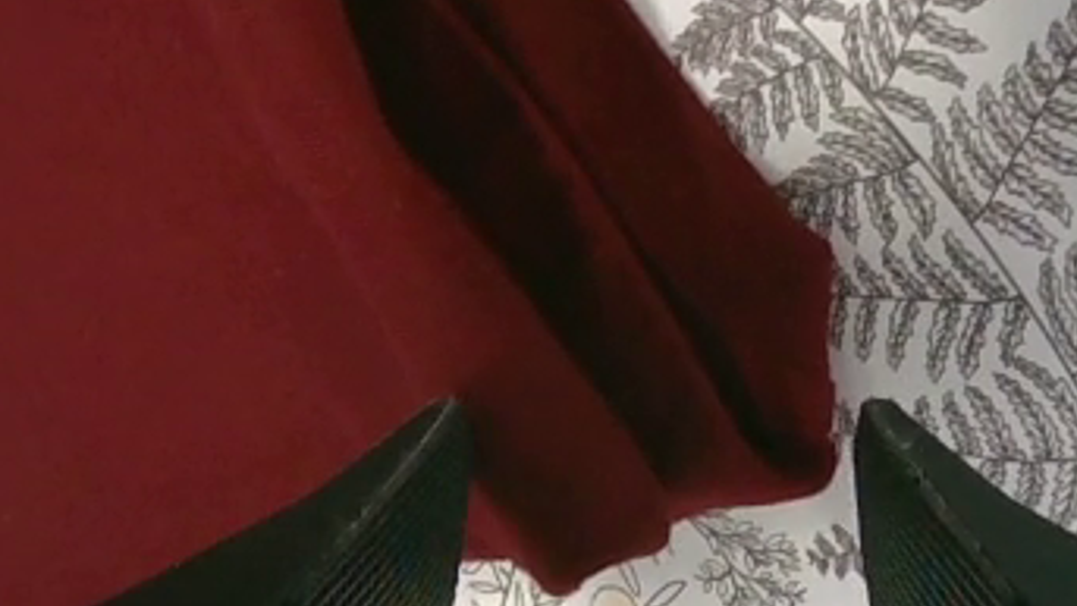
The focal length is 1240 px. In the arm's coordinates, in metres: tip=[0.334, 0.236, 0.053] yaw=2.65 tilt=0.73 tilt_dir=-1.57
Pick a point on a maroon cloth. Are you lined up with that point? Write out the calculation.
Maroon cloth: at (45, 177)
Going straight down, the gripper lands at: (751, 348)
Error right in the image: about -0.141 m
Error up in the image: about 0.016 m
Image right, in the arm's axes = (cos(yaw), sin(yaw)) = (cos(2.65), sin(2.65)) = (-0.882, 0.472)
Image up, in the arm's axes = (-sin(yaw), cos(yaw)) = (-0.472, -0.882)
Move = error right * image right + error up * image up = -0.141 * (-0.882, 0.472) + 0.016 * (-0.472, -0.882) = (0.117, -0.081) m
Goal = tip + move = (0.334, 0.236) + (0.117, -0.081) = (0.451, 0.155) m
Distance to move = sqrt(0.117^2 + (-0.081)^2) = 0.142 m
Lined up (within 0.02 m)? 0.142 >= 0.02, so no
